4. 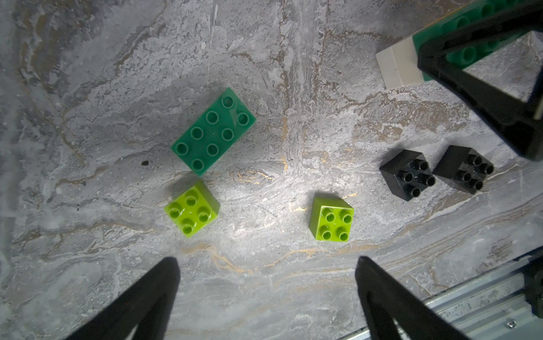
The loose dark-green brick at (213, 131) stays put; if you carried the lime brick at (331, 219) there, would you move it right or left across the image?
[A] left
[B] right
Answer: A
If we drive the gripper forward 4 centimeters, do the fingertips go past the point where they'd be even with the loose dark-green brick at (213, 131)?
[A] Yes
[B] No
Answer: B
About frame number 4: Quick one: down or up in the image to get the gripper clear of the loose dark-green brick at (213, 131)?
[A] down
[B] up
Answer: A
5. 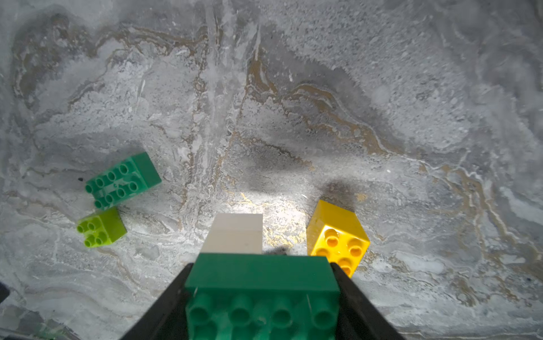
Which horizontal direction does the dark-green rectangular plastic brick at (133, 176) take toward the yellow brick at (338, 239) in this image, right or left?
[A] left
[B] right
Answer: B
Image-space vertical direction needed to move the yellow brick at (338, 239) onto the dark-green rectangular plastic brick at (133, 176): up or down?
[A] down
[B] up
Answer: B
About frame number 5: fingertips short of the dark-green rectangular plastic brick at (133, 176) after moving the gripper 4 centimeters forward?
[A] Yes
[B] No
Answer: A
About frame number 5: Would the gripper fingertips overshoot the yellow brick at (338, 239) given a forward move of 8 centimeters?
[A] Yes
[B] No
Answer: A
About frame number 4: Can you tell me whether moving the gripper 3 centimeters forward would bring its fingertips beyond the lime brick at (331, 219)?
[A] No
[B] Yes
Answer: A
